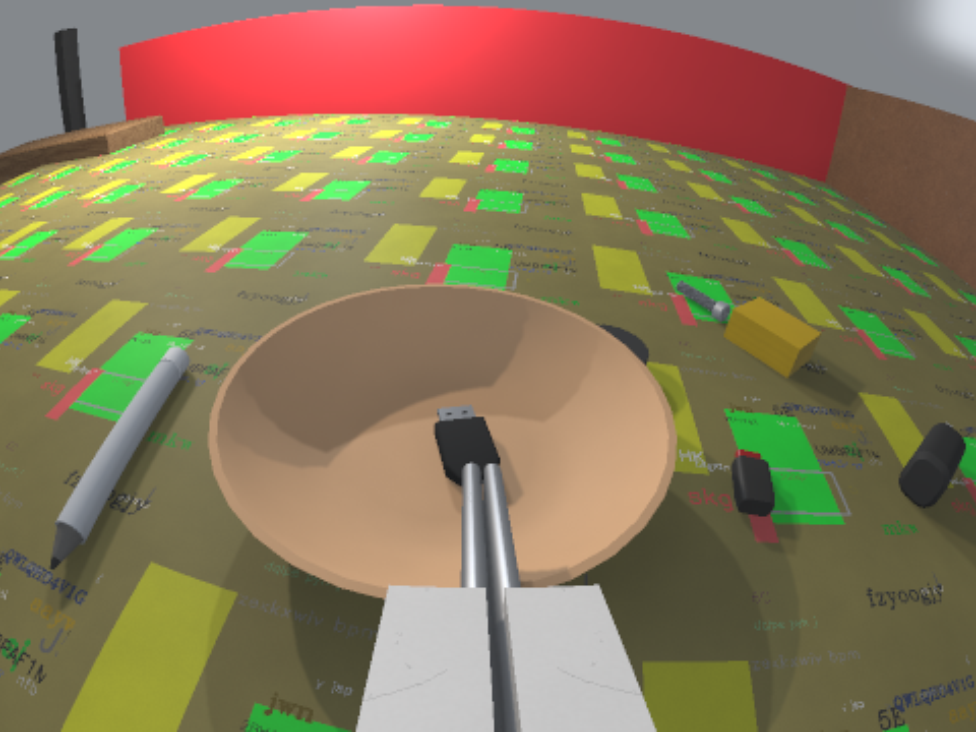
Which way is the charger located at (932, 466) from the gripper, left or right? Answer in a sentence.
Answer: To bring the tool in line with the charger located at (932, 466), nudge it right.
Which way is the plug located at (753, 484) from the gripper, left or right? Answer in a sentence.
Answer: To bring the tool in line with the plug located at (753, 484), nudge it right.
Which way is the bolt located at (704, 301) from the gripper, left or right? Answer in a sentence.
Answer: To bring the tool in line with the bolt located at (704, 301), nudge it right.
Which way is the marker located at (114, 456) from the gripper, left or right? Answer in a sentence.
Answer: To bring the tool in line with the marker located at (114, 456), nudge it left.
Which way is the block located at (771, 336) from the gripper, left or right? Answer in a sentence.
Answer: To bring the tool in line with the block located at (771, 336), nudge it right.
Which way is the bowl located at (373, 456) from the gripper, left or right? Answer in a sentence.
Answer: To bring the tool in line with the bowl located at (373, 456), nudge it left.
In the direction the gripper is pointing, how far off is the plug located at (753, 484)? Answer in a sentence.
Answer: Ignoring sideways offset, the plug located at (753, 484) is ahead of the fingertips along the gripper's axis by 3.3 centimetres.
